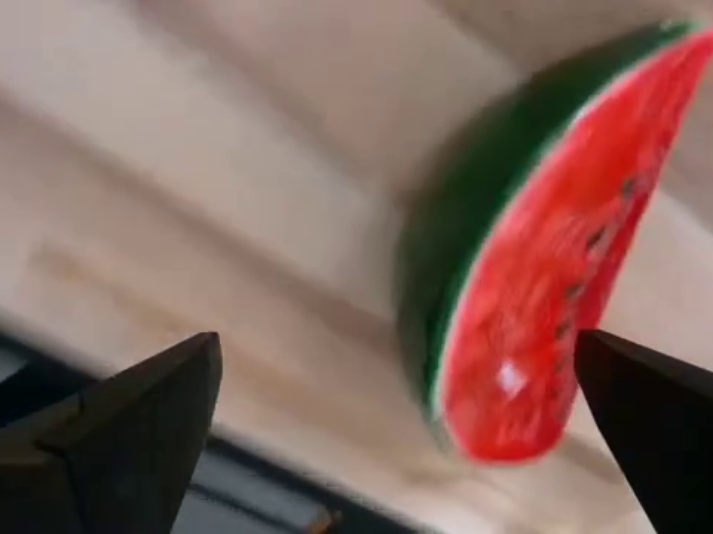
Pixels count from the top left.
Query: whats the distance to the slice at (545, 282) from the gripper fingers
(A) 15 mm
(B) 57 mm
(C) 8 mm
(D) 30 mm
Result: (B) 57 mm
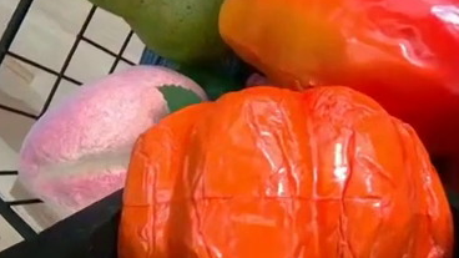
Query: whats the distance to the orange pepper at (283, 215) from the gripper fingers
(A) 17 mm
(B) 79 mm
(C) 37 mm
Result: (C) 37 mm
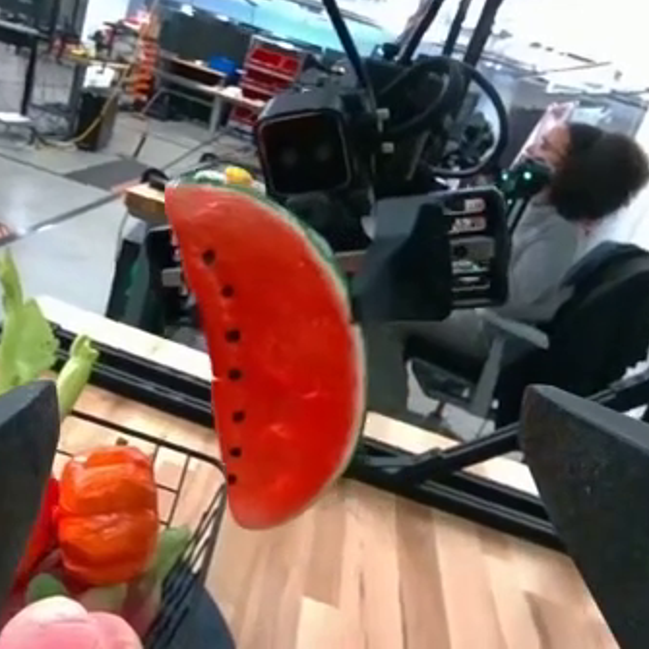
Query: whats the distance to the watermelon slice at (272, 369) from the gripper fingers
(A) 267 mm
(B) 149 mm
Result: (B) 149 mm
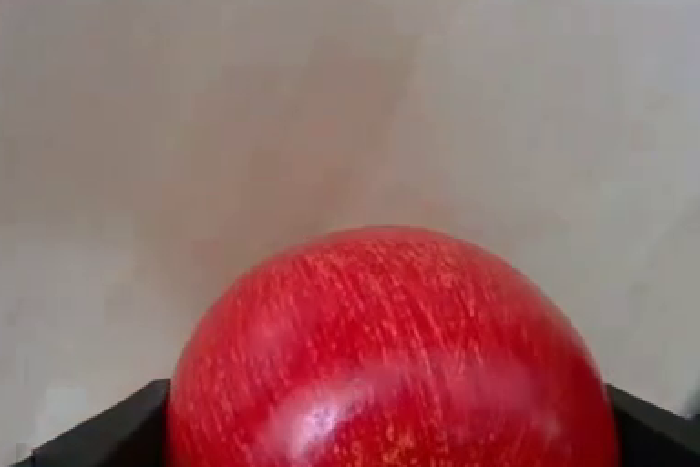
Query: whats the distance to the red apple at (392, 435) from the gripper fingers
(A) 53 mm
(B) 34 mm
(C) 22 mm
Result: (B) 34 mm
